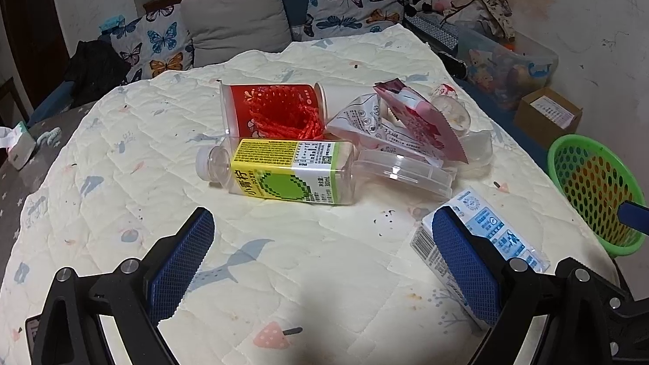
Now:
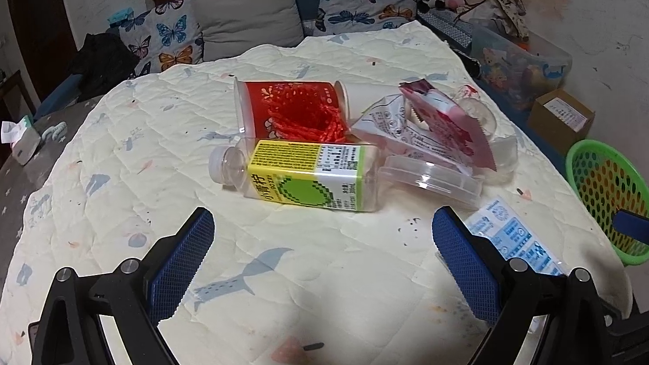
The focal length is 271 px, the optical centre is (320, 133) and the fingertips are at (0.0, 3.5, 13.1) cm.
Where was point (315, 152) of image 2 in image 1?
[292, 148]
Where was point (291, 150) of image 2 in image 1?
[271, 147]
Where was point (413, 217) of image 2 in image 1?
[389, 209]
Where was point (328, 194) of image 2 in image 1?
[306, 187]
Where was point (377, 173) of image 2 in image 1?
[350, 167]
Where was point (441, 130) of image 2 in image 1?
[413, 126]
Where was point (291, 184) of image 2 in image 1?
[271, 179]
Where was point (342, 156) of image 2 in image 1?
[318, 152]
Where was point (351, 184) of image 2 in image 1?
[325, 177]
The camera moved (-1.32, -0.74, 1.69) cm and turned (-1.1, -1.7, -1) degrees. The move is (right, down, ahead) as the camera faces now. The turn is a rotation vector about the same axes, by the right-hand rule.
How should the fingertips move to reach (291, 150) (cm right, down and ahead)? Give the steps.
In image 1: (271, 147)
Lens distortion: small
Corrected for the turn = (271, 147) rotated by (1.1, 1.7, 1) degrees = (279, 141)
Disparity in x = 279 - 291 = -12 px
Pixels from centre = 279 - 320 = -41 px
Depth = (focal length * move right - pixels from centre * move ahead) / disparity = (271 * (-1.32) - (-41) * 1.69) / (-12) = (-357.72 - (-69.29)) / (-12) = -288.43 / (-12) = 24.0 cm
Right of the camera = (x - centre x) * depth / focal length = (291 - 320) * 24.0 / 271 = -2.6 cm
Down from the camera = (y - centre y) * depth / focal length = (150 - 133) * 24.0 / 271 = 1.5 cm
Offset = (right, down, depth) - fingertips = (-2.6, 1.5, 24.0) - (0.0, 3.5, 13.1) = (-2.6, -2.0, 10.9) cm
Between the fingers? no
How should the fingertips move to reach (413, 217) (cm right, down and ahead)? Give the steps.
In image 1: (389, 209)
Lens distortion: too large to triangulate
Depth ≈ 23.0 cm
Right of the camera ≈ 8.6 cm
Down from the camera ≈ 7.7 cm
Offset = (right, down, depth) - fingertips = (8.6, 7.7, 23.0) - (0.0, 3.5, 13.1) = (8.6, 4.2, 9.9) cm
Between the fingers? no
